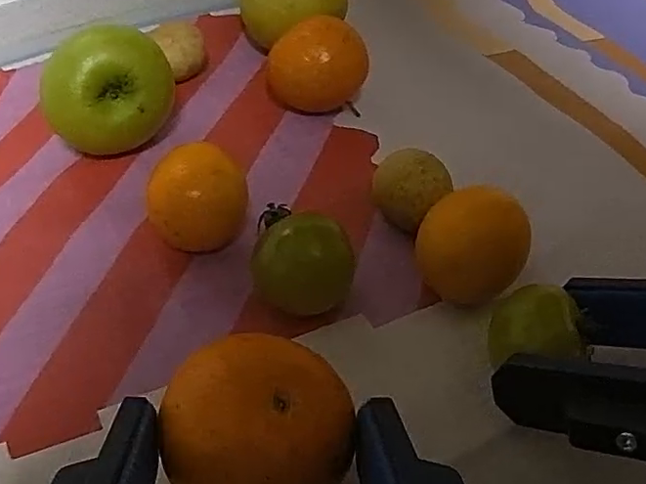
> For someone being photographed and looking back at this camera, is the green apple on their right or left?
Right.
> Putting the mid-mat orange seen at (197, 196) and the speckled yellow fruit seen at (412, 189) in a lunchbox without changing their sideways order in the image, on which side does the speckled yellow fruit seen at (412, 189) end up: left or right?
Right.
> A curtain drawn across the picture starting from the right side would cover which first, the green apple or the speckled yellow fruit seen at (412, 189)?
The speckled yellow fruit.
> Between the mid-mat orange seen at (197, 196) and the dark green fruit seen at (303, 262), which has the larger pixel column number, counting from the image's left edge: the mid-mat orange seen at (197, 196) or the dark green fruit seen at (303, 262)?
The dark green fruit.
